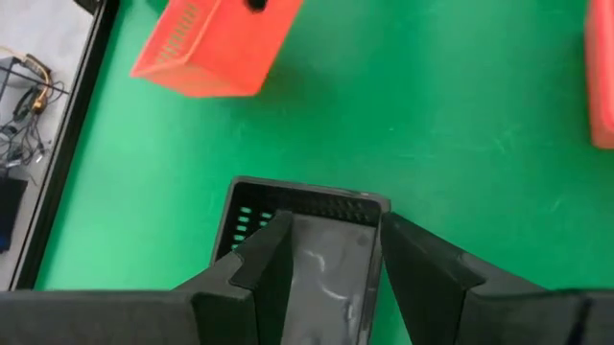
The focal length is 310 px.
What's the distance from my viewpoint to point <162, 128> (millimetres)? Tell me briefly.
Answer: That's 349 mm.
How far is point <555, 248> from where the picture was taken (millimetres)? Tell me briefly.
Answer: It's 186 mm away.
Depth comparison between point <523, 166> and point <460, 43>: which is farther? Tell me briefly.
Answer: Point <460, 43> is the farther one.
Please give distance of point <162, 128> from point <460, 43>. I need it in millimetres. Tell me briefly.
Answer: approx 308 mm
